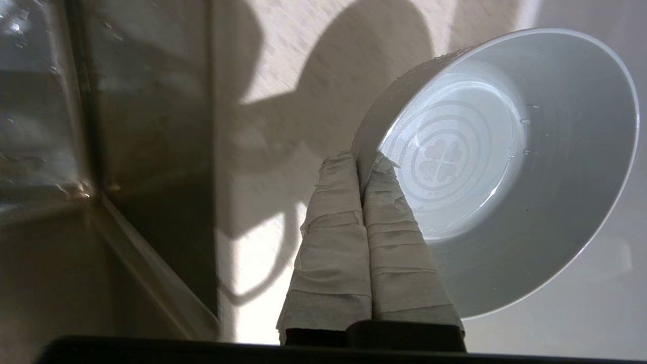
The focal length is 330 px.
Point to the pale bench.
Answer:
(283, 45)

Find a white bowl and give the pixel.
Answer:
(511, 167)

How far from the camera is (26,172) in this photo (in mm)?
269

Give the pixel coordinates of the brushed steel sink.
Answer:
[45,131]
